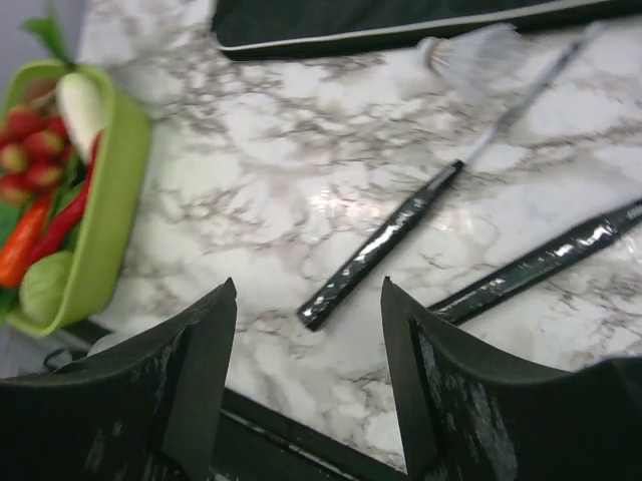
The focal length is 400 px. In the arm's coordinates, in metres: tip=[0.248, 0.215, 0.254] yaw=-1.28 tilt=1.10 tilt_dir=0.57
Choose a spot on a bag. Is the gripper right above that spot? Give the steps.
Bag: pixel (253, 29)
Going straight down, the gripper lands at: (440, 300)
Gap right in the picture ≈ -0.181 m
Gap up in the picture ≈ 0.308 m
Picture right, in the arm's axes = (cos(yaw), sin(yaw)) = (cos(-1.28), sin(-1.28)) = (0.287, -0.958)
Picture up, in the arm's axes = (-sin(yaw), cos(yaw)) = (0.958, 0.287)
Move = gap right * picture right + gap up * picture up = -0.181 * (0.287, -0.958) + 0.308 * (0.958, 0.287) = (0.243, 0.262) m
Target = tip + move = (0.248, 0.215) + (0.243, 0.262) = (0.491, 0.477) m
Length of the move = sqrt(0.243^2 + 0.262^2) = 0.357 m
Lined up (within 0.02 m)? 0.357 >= 0.02, so no
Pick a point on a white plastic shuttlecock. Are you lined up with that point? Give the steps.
White plastic shuttlecock: pixel (477, 57)
Going straight down, the gripper lands at: (440, 300)
Gap right in the picture ≈ 0.048 m
Gap up in the picture ≈ 0.214 m
Picture right, in the arm's axes = (cos(yaw), sin(yaw)) = (cos(-1.28), sin(-1.28)) = (0.287, -0.958)
Picture up, in the arm's axes = (-sin(yaw), cos(yaw)) = (0.958, 0.287)
Move = gap right * picture right + gap up * picture up = 0.048 * (0.287, -0.958) + 0.214 * (0.958, 0.287) = (0.219, 0.015) m
Target = tip + move = (0.248, 0.215) + (0.219, 0.015) = (0.467, 0.230) m
Length of the move = sqrt(0.219^2 + 0.015^2) = 0.220 m
Lined up (within 0.02 m)? 0.220 >= 0.02, so no
